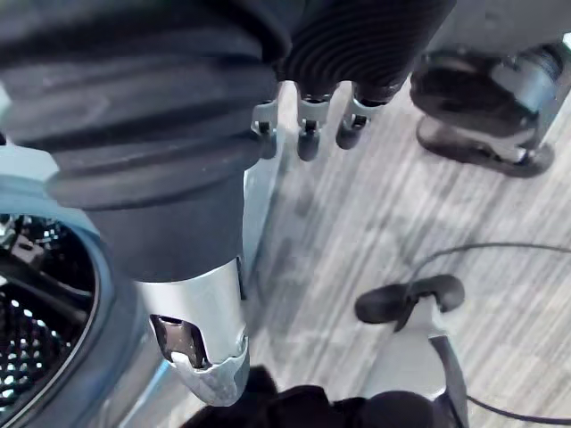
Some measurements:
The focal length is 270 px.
Of the pair the spot at pixel (545,86) and the spot at pixel (152,183), the one farther out is the spot at pixel (545,86).
Of the pair the spot at pixel (450,223) and the spot at pixel (51,147), the one farther out is the spot at pixel (450,223).
Of the pair the spot at pixel (230,177) and the spot at pixel (539,157), the one farther out is the spot at pixel (539,157).
The spot at pixel (485,228) sits 0.44 meters from the camera.
